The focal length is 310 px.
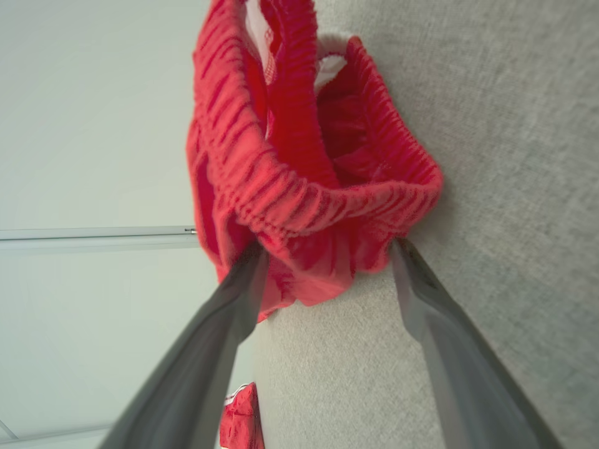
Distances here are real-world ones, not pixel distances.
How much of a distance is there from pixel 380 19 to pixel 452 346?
11.1 centimetres

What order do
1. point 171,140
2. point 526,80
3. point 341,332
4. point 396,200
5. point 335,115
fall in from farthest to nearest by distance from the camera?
point 171,140
point 341,332
point 335,115
point 396,200
point 526,80

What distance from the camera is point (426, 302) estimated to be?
0.247 ft

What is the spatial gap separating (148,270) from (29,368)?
0.49 m

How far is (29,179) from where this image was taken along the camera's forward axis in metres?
0.62

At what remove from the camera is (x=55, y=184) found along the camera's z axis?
64.4cm

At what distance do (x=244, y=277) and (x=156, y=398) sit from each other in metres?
0.04

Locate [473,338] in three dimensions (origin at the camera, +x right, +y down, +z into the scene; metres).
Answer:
(0.038, 0.025, 0.064)

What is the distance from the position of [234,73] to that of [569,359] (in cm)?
10.8

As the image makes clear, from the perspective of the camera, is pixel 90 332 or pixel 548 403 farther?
pixel 90 332

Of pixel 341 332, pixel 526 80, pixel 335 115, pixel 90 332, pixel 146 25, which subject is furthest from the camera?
pixel 90 332

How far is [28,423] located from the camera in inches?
40.28

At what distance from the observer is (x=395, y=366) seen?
12.2 centimetres

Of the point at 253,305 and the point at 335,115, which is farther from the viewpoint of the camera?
the point at 335,115

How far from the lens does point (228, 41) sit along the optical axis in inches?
3.20

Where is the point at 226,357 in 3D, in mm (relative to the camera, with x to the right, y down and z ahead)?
(-17, 31, 74)

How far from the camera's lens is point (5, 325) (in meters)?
0.79

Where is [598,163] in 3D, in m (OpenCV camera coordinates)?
(0.060, -0.012, 0.056)

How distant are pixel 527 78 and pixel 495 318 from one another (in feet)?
0.20

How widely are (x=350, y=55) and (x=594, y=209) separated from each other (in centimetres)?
9.4

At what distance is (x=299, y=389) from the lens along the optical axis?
22.7cm

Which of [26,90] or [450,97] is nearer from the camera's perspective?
[450,97]

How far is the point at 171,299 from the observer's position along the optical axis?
0.90m
